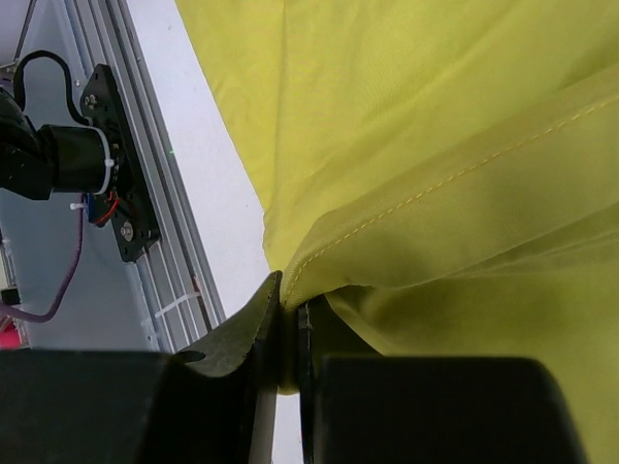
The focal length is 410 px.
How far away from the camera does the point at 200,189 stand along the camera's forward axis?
319mm

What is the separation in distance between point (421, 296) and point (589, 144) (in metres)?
0.078

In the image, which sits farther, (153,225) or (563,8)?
(153,225)

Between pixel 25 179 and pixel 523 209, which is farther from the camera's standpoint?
pixel 25 179

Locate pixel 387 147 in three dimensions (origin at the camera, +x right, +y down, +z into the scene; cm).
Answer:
(3.5, -3.8, 18.1)

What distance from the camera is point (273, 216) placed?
9.37 inches

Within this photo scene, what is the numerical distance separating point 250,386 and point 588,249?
0.126m

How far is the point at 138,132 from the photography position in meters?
0.387

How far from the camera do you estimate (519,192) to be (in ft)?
0.424

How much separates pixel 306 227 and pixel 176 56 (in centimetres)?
20.7

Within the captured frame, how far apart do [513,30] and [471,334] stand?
117 mm

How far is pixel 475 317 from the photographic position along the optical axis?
159mm

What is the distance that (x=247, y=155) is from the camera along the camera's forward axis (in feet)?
0.849

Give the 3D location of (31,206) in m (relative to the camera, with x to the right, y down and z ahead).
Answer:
(-0.435, -0.040, 0.626)

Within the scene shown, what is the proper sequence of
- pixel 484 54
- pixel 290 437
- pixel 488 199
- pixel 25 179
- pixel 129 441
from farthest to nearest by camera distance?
pixel 25 179
pixel 290 437
pixel 484 54
pixel 488 199
pixel 129 441

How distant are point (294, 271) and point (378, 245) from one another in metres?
0.029

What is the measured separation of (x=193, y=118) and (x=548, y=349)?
281 mm

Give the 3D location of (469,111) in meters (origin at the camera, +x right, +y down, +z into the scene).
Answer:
(0.061, -0.045, 0.153)

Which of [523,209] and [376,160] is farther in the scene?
[376,160]

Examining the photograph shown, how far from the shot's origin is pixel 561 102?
12.8cm

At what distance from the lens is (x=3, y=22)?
0.564m

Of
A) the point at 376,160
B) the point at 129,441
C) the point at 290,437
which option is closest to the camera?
the point at 129,441

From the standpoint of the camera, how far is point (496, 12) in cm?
15.2
